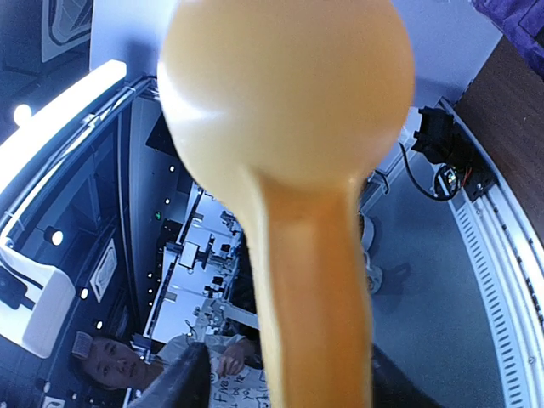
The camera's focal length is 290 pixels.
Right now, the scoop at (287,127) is 7.6 centimetres from the gripper tips.
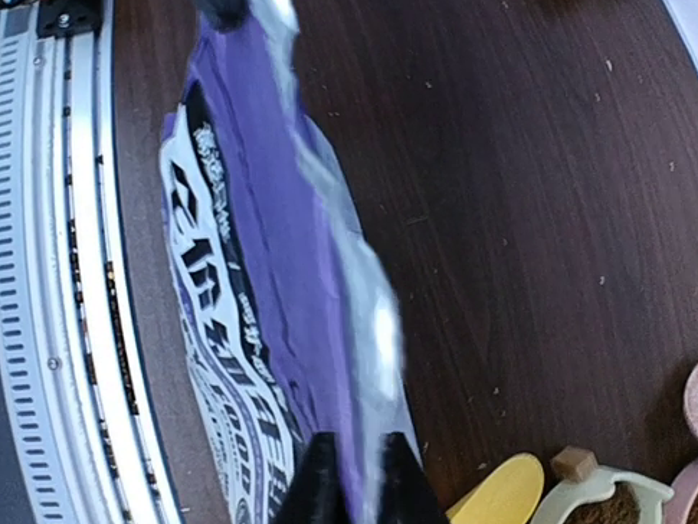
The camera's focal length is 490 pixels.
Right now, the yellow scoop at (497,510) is 29.9 centimetres from the gripper tips.
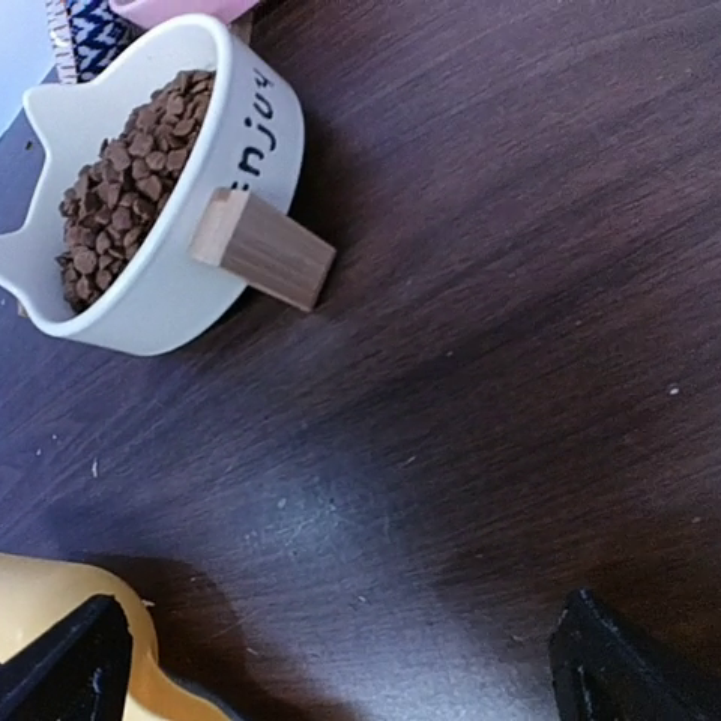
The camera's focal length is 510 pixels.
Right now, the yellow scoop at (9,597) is 13.5 centimetres from the gripper tips.
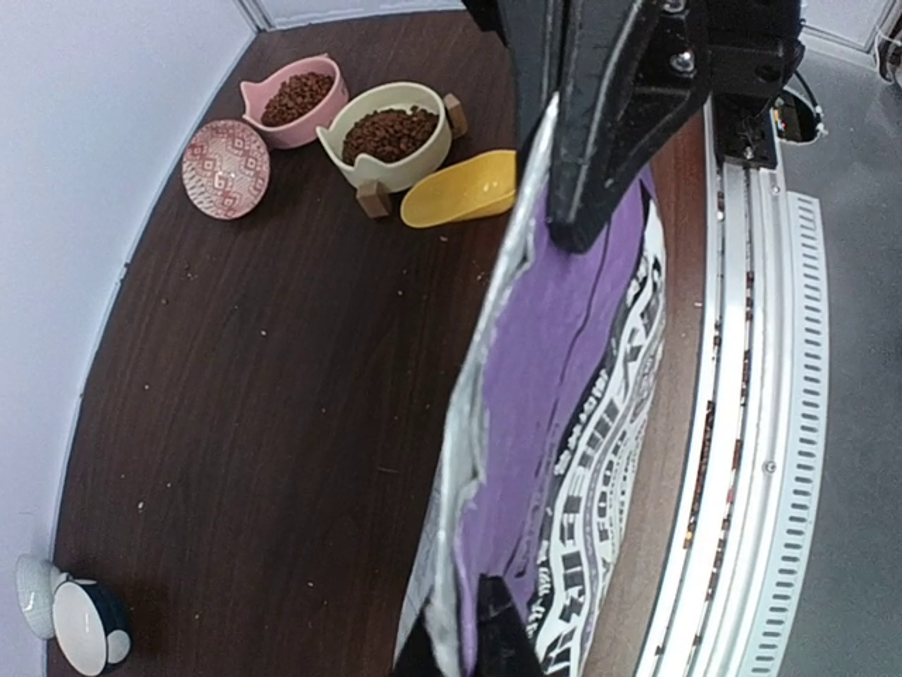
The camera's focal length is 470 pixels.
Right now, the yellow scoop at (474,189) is 36.7 centimetres from the gripper tips.
